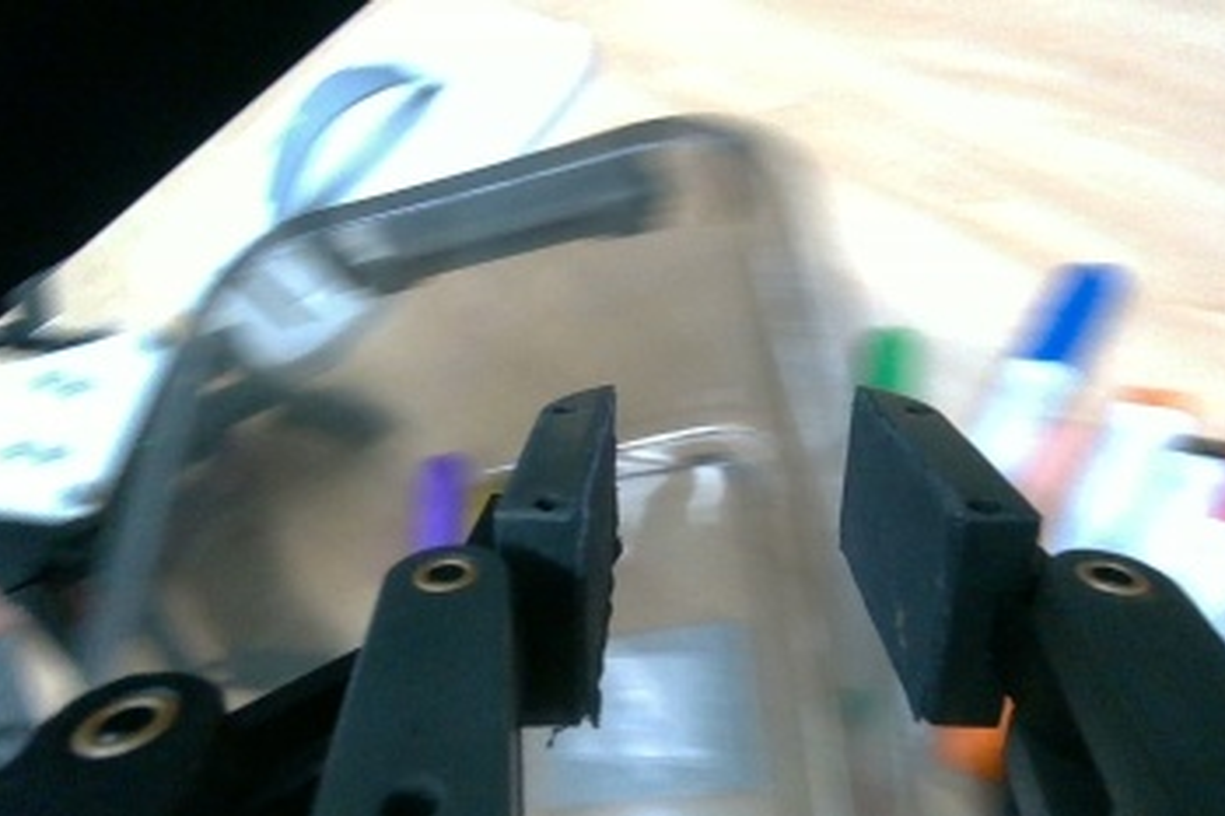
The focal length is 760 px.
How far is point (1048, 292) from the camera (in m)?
0.28
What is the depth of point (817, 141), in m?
0.34
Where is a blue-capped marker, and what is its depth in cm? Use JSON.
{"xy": [1041, 376], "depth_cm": 25.4}
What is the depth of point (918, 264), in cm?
29.8
